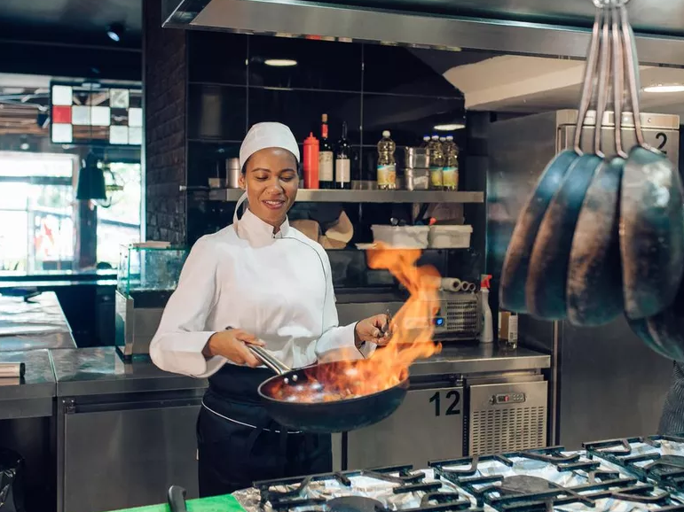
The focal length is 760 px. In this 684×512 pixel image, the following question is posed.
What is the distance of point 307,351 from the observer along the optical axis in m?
2.49

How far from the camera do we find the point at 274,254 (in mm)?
2515

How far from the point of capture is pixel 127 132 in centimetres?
759

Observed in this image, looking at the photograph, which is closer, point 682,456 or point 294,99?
point 682,456

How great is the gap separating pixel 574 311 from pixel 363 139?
12.3ft

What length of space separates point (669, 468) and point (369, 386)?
760 mm

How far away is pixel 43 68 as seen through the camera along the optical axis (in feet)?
23.8

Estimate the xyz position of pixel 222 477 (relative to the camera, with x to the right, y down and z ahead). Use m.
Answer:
(-0.37, 0.69, 2.37)

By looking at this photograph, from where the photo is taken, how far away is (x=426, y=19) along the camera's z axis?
63.3 inches

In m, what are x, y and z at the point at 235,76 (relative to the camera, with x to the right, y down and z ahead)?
(-0.62, -1.04, 4.41)

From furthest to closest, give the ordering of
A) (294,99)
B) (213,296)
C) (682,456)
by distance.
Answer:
(294,99) → (213,296) → (682,456)

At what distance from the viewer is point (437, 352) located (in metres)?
4.04

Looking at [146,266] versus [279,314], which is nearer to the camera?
[279,314]

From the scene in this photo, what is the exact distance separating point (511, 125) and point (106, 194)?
4.64 meters

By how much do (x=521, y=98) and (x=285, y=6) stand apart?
310 centimetres

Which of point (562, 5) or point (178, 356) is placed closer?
point (562, 5)

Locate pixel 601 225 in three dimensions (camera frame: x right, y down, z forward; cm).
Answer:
(34, -4, 101)

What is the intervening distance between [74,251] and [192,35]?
4012mm

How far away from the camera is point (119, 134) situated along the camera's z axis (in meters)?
7.57

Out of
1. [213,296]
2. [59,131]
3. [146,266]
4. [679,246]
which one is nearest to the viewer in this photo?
[679,246]

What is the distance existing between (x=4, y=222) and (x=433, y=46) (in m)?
6.73

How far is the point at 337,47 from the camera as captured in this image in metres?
4.64

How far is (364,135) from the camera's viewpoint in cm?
472
